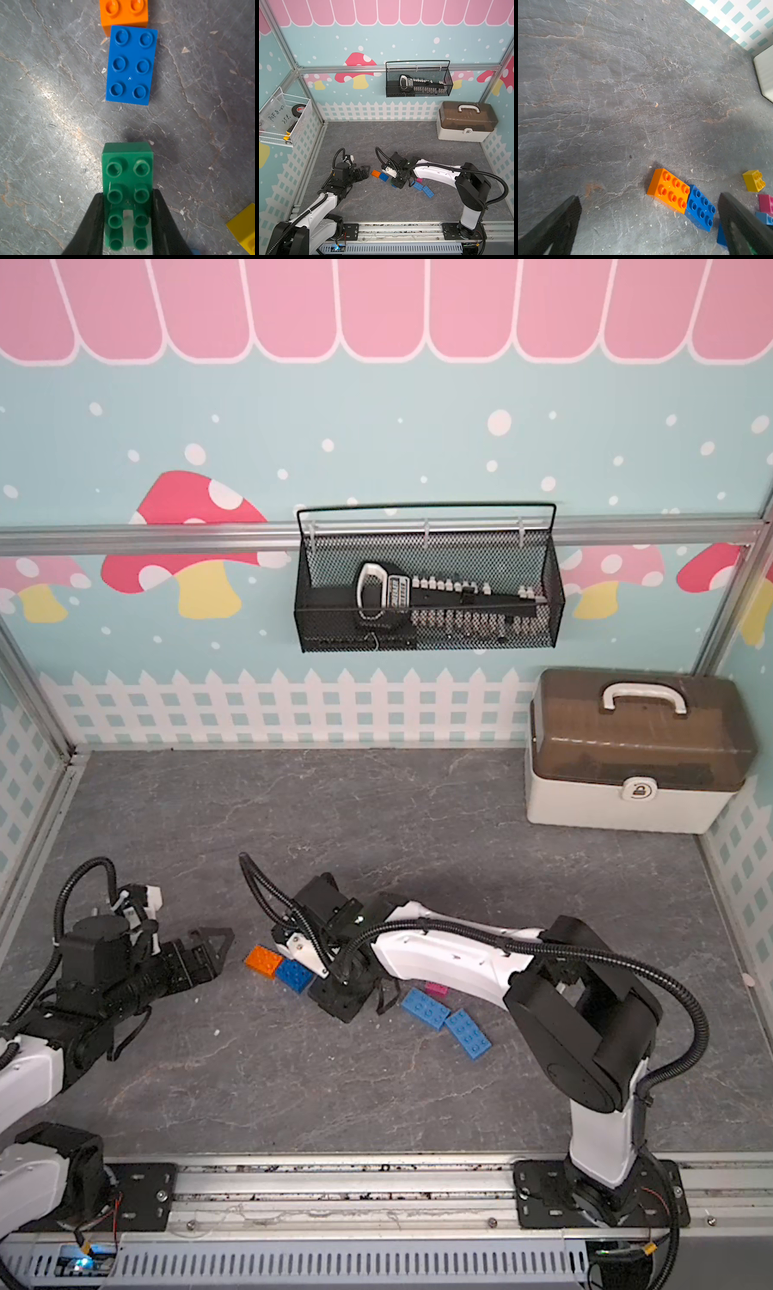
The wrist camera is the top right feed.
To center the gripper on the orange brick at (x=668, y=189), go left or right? Looks like right.
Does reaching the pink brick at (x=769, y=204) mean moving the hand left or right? Right for the pink brick at (x=769, y=204).
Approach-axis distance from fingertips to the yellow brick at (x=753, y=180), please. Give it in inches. That'd be 5.4 in.
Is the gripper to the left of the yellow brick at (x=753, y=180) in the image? Yep
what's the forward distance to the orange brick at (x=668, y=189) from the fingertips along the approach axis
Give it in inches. 2.3 in forward.
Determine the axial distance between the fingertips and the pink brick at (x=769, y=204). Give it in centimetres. About 12.0 cm, forward only.
